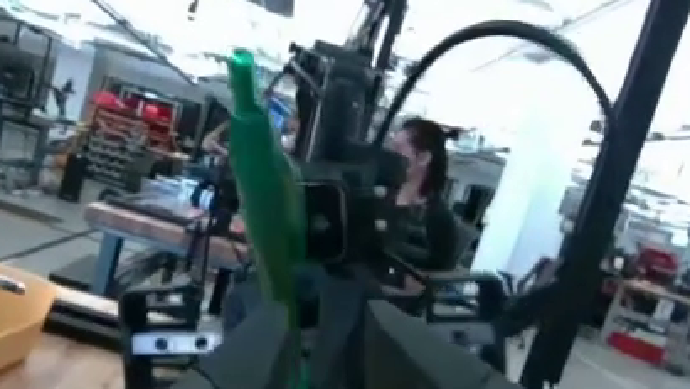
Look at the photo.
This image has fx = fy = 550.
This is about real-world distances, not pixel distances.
measured distance pixel (663, 366) to pixel (557, 297): 17.2 ft
Distance (pixel (106, 383), pixel (645, 223)): 17.3 ft
which farther pixel (106, 383) vs pixel (663, 366): Pixel (663, 366)
pixel (596, 278) or pixel (423, 29) farther away: Pixel (423, 29)
pixel (645, 223) vs pixel (557, 297) farther: Pixel (645, 223)
viewer distance to pixel (217, 256): 5.4 ft
